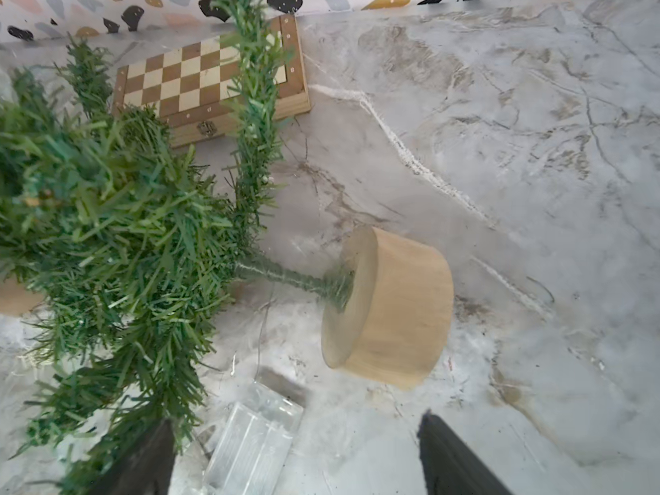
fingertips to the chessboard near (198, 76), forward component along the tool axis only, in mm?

Something like 374mm.

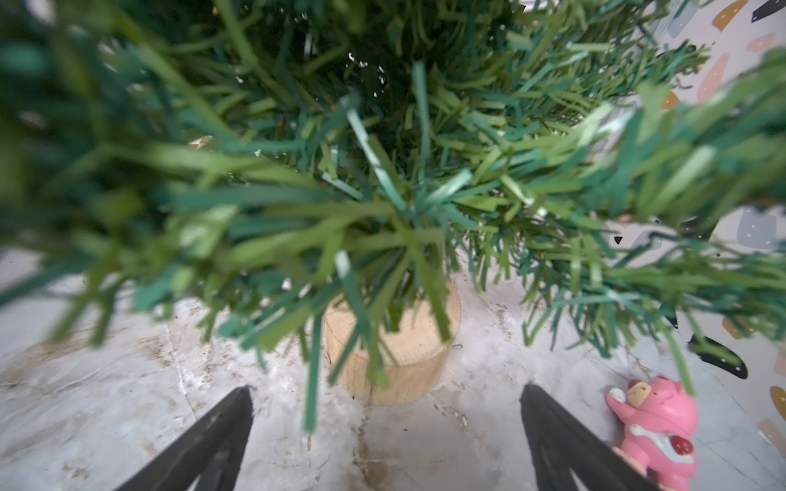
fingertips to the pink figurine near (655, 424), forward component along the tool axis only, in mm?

Something like 44mm.

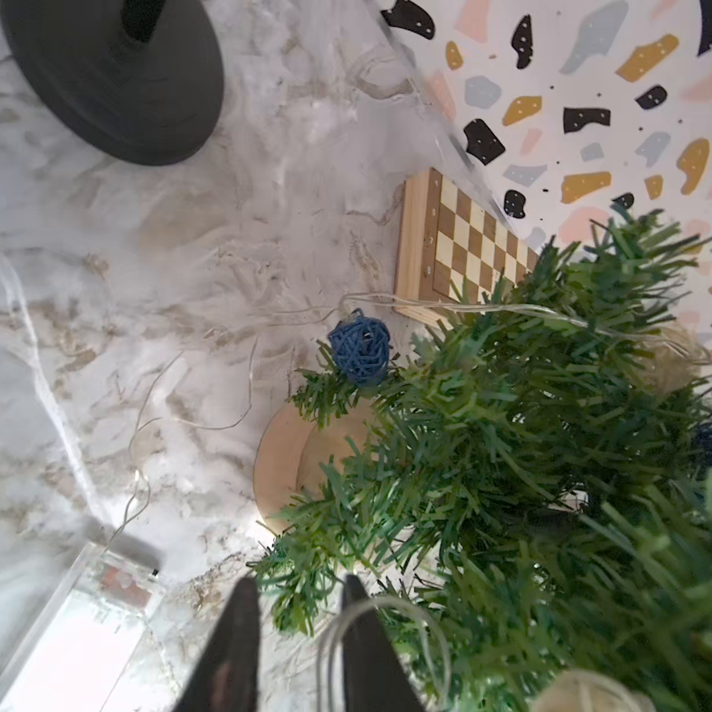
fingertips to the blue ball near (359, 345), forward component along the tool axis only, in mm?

Something like 108mm.

